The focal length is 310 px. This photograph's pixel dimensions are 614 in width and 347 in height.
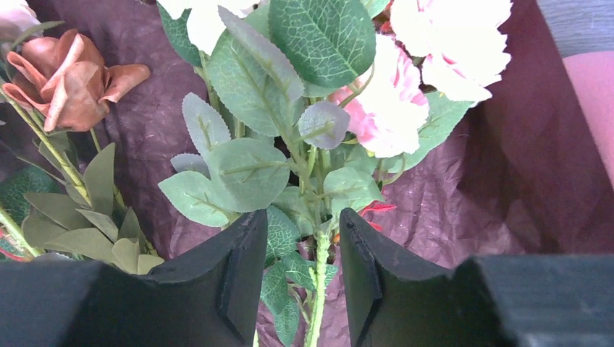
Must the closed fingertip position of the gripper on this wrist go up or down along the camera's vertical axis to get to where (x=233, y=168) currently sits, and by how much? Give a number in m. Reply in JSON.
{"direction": "up", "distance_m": 0.021}

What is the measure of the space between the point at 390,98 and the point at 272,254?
0.109m

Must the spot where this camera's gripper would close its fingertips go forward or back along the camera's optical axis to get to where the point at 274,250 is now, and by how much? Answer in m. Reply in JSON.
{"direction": "forward", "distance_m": 0.031}

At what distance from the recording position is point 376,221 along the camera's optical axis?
207 millimetres

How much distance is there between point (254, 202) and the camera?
0.474 ft

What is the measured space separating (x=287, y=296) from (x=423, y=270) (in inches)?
5.72

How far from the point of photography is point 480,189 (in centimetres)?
18.6

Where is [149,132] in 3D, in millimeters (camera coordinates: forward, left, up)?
(171, 86, 24)

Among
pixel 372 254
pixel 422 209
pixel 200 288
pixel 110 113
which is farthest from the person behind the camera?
pixel 422 209

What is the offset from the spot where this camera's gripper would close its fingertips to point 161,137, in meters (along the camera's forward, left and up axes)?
(0.023, 0.078, 0.039)

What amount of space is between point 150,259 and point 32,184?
0.071m

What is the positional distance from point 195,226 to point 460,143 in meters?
0.169

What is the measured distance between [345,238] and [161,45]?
13.0 centimetres

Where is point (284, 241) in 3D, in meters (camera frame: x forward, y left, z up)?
(0.178, 0.013, -0.037)

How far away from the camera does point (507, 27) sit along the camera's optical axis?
5.83 inches

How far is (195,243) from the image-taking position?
0.642 ft

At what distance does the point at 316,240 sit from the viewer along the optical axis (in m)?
0.178

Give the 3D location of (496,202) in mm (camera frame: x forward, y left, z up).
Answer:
(176, -107, -15)

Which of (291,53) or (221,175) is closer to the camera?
(291,53)

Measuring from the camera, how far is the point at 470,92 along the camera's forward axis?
0.470 feet

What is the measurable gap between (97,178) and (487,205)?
212 millimetres

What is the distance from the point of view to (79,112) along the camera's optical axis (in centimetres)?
13.4

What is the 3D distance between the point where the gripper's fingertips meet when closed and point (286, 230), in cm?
3.0

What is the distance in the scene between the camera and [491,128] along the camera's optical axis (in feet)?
0.545

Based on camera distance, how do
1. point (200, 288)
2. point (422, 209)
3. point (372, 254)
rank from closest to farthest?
point (200, 288)
point (372, 254)
point (422, 209)

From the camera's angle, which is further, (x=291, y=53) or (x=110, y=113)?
(x=110, y=113)

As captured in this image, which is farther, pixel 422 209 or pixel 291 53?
pixel 422 209
